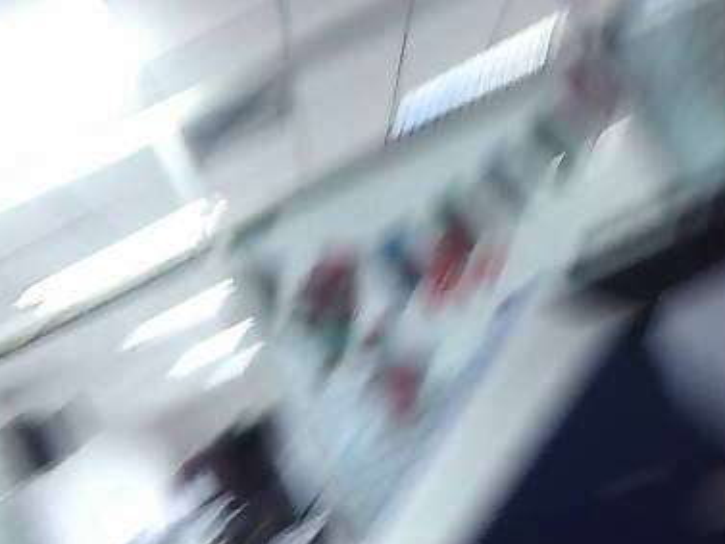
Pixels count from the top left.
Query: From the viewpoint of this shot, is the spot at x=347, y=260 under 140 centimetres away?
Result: no
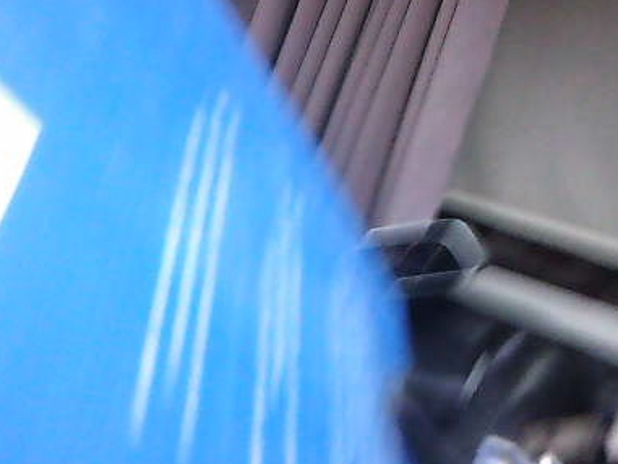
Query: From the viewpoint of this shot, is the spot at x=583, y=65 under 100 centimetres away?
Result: no
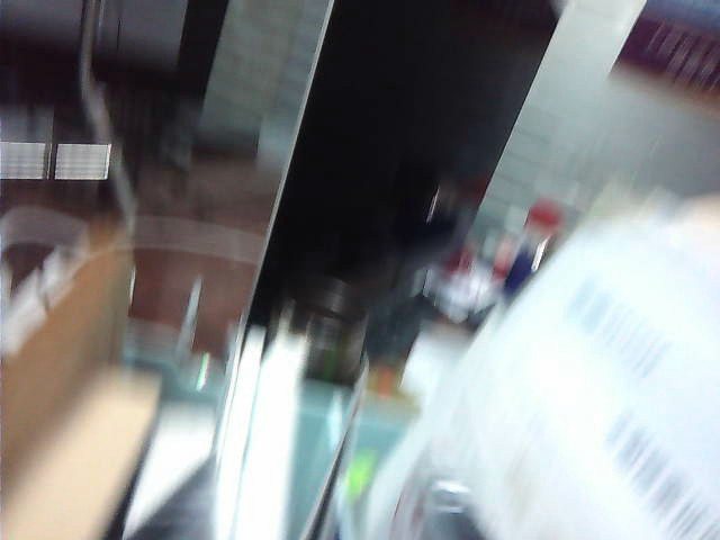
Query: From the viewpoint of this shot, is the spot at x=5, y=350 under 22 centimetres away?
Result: yes
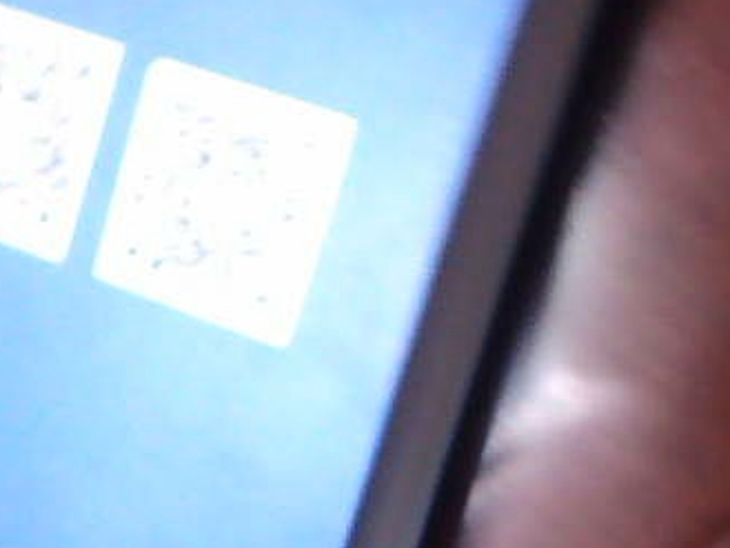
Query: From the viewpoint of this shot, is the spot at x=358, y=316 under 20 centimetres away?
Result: yes
